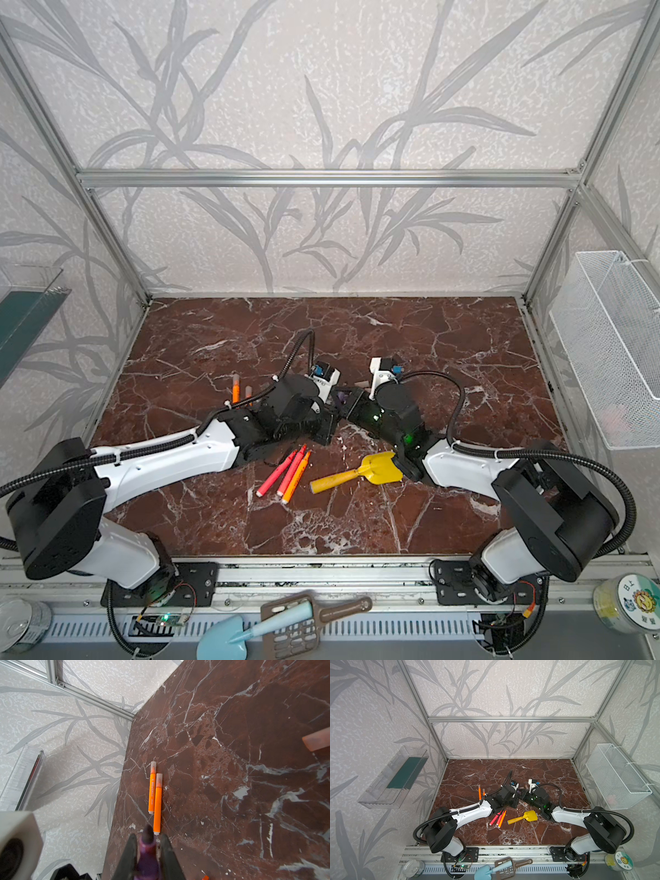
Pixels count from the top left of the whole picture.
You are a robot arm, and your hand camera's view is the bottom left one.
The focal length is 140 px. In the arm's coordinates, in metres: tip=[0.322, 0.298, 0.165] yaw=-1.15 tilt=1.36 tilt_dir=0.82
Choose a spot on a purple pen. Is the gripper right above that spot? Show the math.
Purple pen: at (148, 865)
Where the gripper would land: (144, 840)
Error right in the picture ~ 0.008 m
Error up in the picture ~ -0.012 m
Picture right, in the arm's axes = (cos(yaw), sin(yaw)) = (cos(-1.15), sin(-1.15)) = (0.408, -0.913)
Picture up, in the arm's axes = (-sin(yaw), cos(yaw)) = (0.913, 0.408)
Move = error right * picture right + error up * picture up = 0.008 * (0.408, -0.913) + (-0.012) * (0.913, 0.408) = (-0.008, -0.012) m
Target = tip + move = (0.322, 0.298) + (-0.008, -0.012) = (0.314, 0.286) m
Distance to move = sqrt((-0.008)**2 + (-0.012)**2) = 0.014 m
Lined up (within 0.02 m)? 0.014 < 0.02, so yes
